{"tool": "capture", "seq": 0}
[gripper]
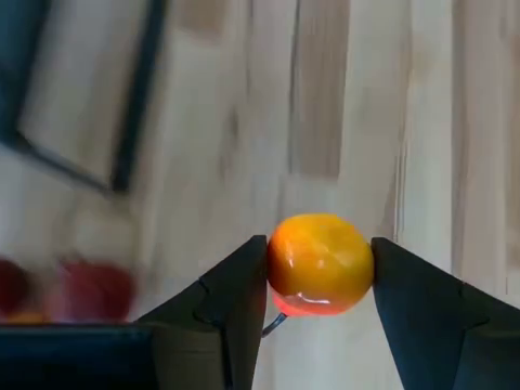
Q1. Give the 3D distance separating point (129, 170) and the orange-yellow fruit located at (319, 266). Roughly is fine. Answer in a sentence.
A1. Going straight from point (129, 170) to the orange-yellow fruit located at (319, 266) covers 19 centimeters.

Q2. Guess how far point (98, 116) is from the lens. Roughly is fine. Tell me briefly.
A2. From the lens, point (98, 116) is about 25 centimeters away.

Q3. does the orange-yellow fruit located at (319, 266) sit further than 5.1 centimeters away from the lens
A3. yep

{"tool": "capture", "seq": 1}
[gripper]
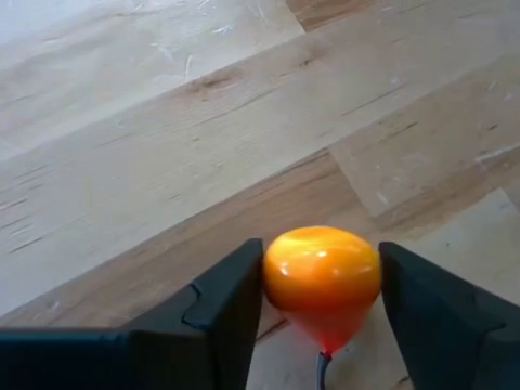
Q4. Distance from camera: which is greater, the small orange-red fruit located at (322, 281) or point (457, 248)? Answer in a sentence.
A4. Depth comparison of the small orange-red fruit located at (322, 281) and point (457, 248): the farther is point (457, 248).

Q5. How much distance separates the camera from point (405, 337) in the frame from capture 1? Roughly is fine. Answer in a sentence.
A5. Looking through the camera, point (405, 337) in the frame from capture 1 is about 8 centimeters away.

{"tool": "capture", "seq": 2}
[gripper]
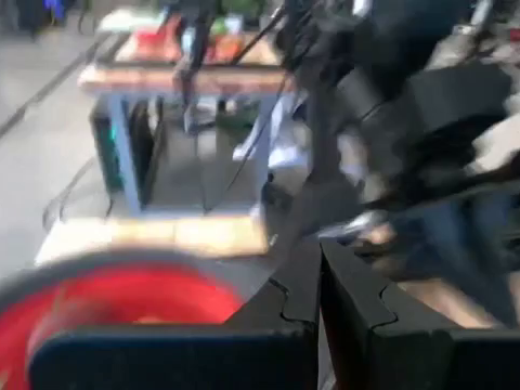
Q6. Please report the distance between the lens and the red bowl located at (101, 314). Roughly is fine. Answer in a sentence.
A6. The z-distance from the camera to the red bowl located at (101, 314) is 20 centimeters.

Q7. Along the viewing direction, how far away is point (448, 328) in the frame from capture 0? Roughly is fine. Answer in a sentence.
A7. The camera is separated from point (448, 328) in the frame from capture 0 by 6 centimeters.

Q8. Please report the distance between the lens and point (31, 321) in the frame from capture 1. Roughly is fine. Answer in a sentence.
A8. Point (31, 321) in the frame from capture 1 lies at roughly 10 centimeters from the camera.

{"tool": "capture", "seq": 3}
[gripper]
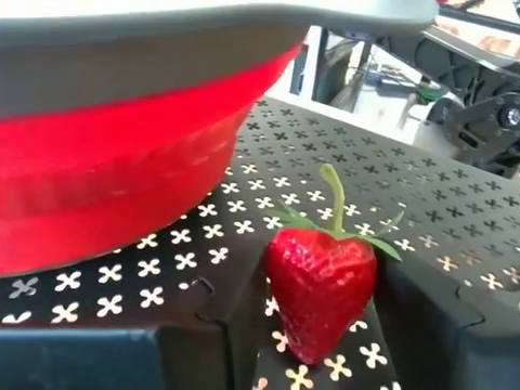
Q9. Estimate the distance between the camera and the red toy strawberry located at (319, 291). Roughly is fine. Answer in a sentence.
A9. Seen from the camera, the red toy strawberry located at (319, 291) lies at a depth of 9 centimeters.

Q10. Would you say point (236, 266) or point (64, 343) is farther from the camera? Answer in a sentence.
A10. Given point (236, 266) and point (64, 343), the farther one from the lens is point (236, 266).

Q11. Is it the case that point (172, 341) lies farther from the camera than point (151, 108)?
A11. nope

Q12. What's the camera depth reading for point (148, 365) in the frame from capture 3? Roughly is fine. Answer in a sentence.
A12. The estimated depth of point (148, 365) in the frame from capture 3 from the camera is 4 centimeters.

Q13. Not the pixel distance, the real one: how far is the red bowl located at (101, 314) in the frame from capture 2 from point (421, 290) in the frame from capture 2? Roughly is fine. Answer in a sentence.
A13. A straight line from the red bowl located at (101, 314) in the frame from capture 2 to point (421, 290) in the frame from capture 2 would be 45 centimeters long.

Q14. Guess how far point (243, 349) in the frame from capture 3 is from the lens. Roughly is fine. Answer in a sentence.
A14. The camera depth at point (243, 349) in the frame from capture 3 is 7 centimeters.

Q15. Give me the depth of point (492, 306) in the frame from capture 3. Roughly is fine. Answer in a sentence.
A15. Relative to the camera, point (492, 306) in the frame from capture 3 sits at a depth of 6 centimeters.

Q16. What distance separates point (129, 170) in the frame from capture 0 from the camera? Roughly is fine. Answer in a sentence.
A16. Along the camera's viewing axis, point (129, 170) in the frame from capture 0 is 25 centimeters out.

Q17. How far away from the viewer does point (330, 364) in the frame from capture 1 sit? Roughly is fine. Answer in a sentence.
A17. The depth of point (330, 364) in the frame from capture 1 is 10 centimeters.

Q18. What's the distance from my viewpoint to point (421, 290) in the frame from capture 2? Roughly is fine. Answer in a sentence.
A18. The distance from the camera to point (421, 290) in the frame from capture 2 comes out to 50 centimeters.

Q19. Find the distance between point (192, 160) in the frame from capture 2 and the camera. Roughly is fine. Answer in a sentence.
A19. Measured from the camera, point (192, 160) in the frame from capture 2 is 220 centimeters away.

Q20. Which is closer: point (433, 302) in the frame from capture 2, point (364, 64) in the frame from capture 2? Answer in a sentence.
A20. The nearer to the camera, of point (433, 302) in the frame from capture 2 and point (364, 64) in the frame from capture 2, is point (364, 64) in the frame from capture 2.

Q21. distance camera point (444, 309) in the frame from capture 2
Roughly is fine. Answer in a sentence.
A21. Point (444, 309) in the frame from capture 2 has a depth from the camera of 47 centimeters.

